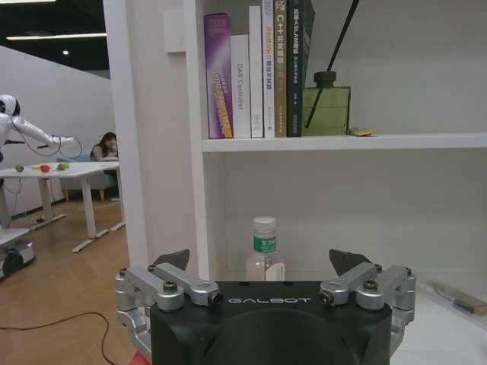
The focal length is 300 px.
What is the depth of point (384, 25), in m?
0.631
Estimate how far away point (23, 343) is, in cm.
160.7
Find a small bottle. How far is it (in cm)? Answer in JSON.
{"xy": [266, 266], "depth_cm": 51.8}
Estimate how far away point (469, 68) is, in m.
0.636
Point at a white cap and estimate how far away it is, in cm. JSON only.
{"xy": [264, 224], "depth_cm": 51.7}
